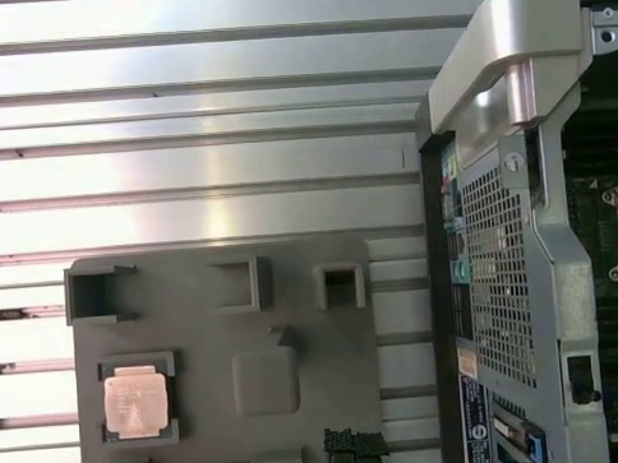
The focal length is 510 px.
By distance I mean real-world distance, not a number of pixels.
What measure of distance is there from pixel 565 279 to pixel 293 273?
7.98 inches

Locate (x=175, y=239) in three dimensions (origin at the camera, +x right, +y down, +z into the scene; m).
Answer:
(-0.099, 0.006, 0.378)

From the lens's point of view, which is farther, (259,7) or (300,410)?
(259,7)

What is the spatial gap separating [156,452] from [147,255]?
142mm

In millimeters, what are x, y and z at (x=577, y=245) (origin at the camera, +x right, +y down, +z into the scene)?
(115, 6, 211)

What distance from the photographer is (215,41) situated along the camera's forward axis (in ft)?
1.289

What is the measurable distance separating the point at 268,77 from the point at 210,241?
132 millimetres

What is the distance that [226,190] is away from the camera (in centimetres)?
38.2

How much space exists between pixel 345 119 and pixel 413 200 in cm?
8.0

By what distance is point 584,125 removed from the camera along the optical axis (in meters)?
0.363

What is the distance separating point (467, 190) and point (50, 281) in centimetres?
30.5

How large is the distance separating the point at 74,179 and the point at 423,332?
284mm

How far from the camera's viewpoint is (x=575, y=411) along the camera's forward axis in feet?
0.654

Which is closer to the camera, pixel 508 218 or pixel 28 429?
pixel 508 218

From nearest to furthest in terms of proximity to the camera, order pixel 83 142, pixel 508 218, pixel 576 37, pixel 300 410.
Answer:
pixel 576 37
pixel 508 218
pixel 300 410
pixel 83 142

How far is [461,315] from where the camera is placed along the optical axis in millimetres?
335

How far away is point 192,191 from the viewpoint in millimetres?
382

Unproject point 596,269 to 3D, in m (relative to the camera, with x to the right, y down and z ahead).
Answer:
(0.207, 0.027, 0.354)

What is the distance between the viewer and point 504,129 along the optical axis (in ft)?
0.812

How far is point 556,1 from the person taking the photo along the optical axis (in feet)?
0.705

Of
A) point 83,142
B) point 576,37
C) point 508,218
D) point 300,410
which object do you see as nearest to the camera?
point 576,37

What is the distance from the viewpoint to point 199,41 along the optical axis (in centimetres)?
39.3

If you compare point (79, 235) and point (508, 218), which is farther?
point (79, 235)
